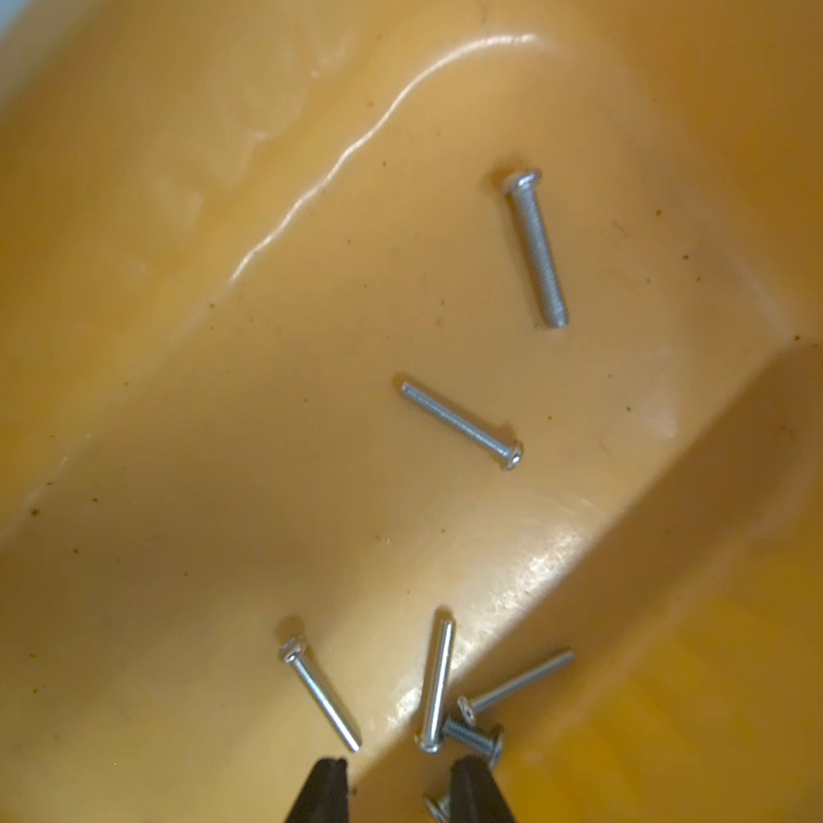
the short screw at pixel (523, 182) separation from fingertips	11.8 cm
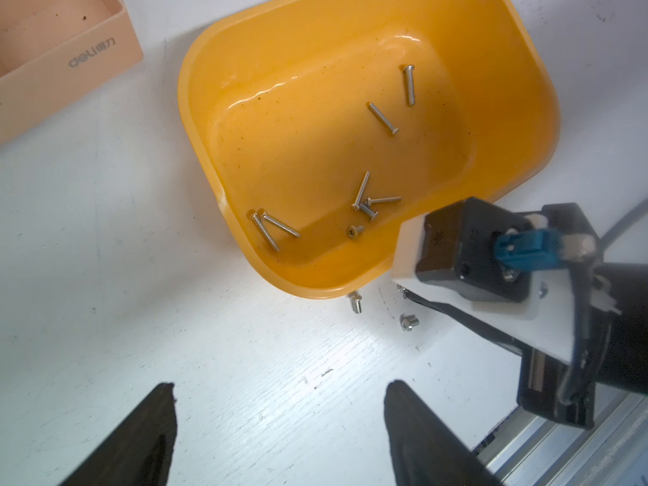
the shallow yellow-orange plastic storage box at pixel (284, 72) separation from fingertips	21.8 cm
